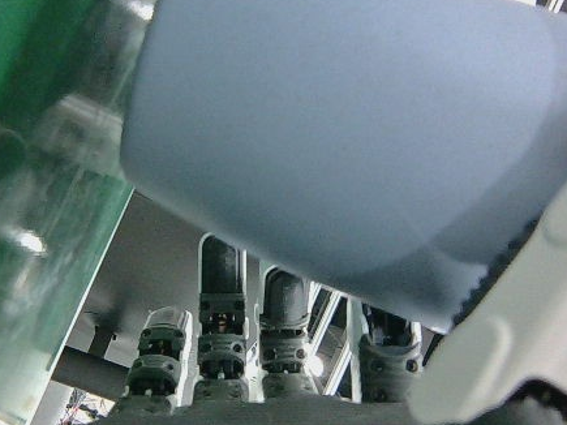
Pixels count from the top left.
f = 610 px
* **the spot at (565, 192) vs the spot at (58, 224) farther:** The spot at (58, 224).
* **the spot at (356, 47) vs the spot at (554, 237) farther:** The spot at (356, 47).
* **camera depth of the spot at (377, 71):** 0.103 m.
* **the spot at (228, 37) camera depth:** 0.107 m.
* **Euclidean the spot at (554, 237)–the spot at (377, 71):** 0.041 m.
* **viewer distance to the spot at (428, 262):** 0.110 m.
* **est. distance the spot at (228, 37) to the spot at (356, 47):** 0.022 m.
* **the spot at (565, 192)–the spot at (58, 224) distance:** 0.130 m.
